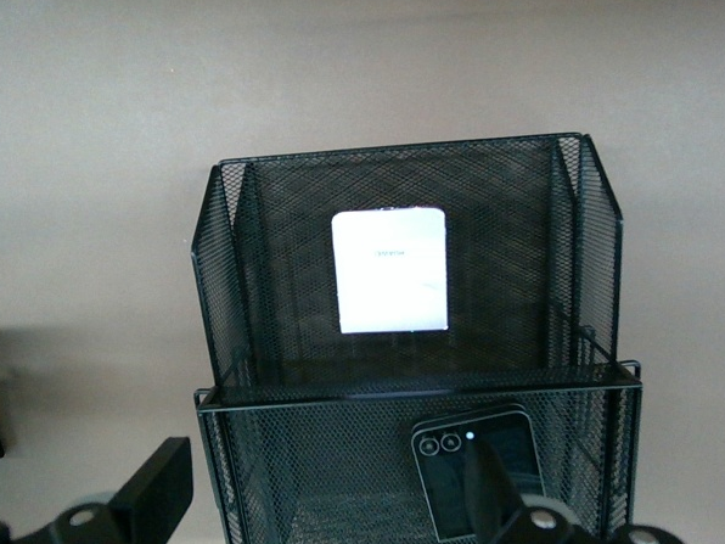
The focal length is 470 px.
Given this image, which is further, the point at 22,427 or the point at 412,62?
the point at 22,427

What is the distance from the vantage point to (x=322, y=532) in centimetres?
41.7

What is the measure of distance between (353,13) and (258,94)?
0.094m

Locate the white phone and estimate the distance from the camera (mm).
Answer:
(389, 270), 312 mm

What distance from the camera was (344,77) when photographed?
1.194ft

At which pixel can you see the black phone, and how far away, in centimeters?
[445, 474], 28.3 centimeters

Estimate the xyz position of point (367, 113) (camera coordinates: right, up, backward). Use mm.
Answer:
(4, 123, -369)

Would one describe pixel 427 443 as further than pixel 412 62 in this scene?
No

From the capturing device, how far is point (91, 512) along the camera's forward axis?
10.7 cm

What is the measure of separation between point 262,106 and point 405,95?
113mm

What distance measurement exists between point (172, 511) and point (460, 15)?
36.2 cm

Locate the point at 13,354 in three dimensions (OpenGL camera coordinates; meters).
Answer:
(-0.325, -0.077, -0.435)

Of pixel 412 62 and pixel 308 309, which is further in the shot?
pixel 308 309

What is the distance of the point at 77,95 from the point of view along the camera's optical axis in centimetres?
37.7

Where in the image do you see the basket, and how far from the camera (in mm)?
(258,352), 370 mm

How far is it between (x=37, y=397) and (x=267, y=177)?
0.311 m

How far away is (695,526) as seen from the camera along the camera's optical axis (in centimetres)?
44.1

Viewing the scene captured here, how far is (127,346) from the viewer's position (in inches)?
16.79

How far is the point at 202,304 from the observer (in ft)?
0.914

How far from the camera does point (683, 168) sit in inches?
14.49
